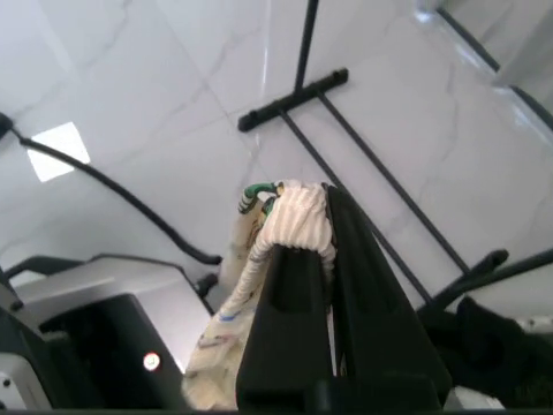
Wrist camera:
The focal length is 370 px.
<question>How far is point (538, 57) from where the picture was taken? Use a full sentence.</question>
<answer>Point (538, 57) appears at a camera distance of 112.1 centimeters.</answer>
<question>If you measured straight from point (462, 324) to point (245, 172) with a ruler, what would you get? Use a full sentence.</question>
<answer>A string stretched from point (462, 324) to point (245, 172) would measure 69.7 centimeters.</answer>
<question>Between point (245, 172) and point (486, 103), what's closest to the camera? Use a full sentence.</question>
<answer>Of the two, point (245, 172) and point (486, 103), the one nearest the camera is point (245, 172).</answer>
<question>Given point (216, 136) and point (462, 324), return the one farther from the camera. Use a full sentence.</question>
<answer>Between point (462, 324) and point (216, 136), the one that lies farther from the camera is point (216, 136).</answer>
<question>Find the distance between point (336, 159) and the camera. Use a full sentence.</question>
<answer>Looking through the camera, point (336, 159) is about 109.7 centimeters away.</answer>
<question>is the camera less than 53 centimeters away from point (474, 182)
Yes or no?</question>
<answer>No</answer>
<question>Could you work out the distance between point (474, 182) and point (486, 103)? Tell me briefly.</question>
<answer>Straight-line distance, point (474, 182) to point (486, 103): 32.2 centimeters.</answer>
